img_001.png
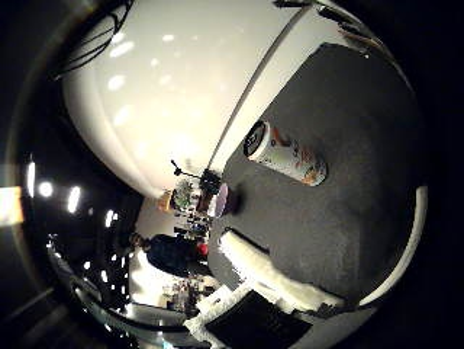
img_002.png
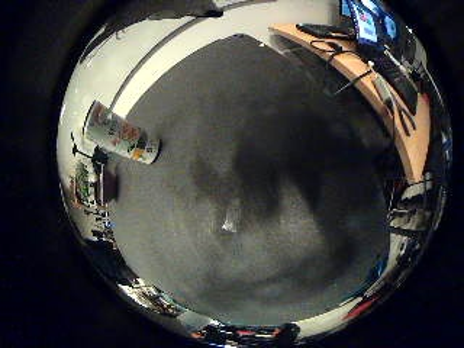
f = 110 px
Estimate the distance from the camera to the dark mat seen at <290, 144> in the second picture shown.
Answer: approximately 0.127 m
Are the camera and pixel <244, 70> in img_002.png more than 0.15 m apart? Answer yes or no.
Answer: yes
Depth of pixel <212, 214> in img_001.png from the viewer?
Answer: approximately 1.301 m
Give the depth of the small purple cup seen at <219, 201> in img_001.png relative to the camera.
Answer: approximately 0.597 m
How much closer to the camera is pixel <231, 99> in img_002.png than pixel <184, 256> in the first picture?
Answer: 1.016 m
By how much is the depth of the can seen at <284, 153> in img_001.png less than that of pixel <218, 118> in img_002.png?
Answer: 0.029 m
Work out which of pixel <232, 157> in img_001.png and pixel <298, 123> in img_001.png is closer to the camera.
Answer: pixel <298, 123> in img_001.png
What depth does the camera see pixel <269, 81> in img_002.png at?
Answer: approximately 0.169 m
